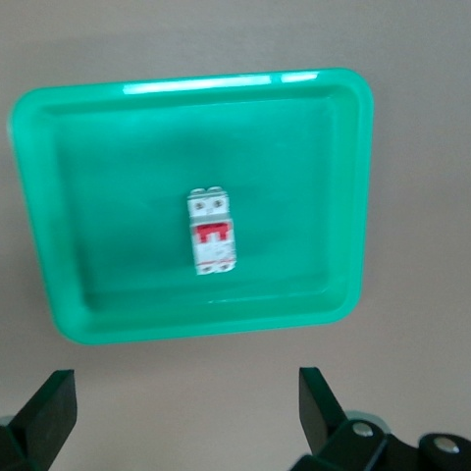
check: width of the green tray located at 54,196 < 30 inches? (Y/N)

Y

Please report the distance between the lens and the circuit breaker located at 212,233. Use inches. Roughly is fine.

13

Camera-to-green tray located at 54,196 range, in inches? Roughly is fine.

15

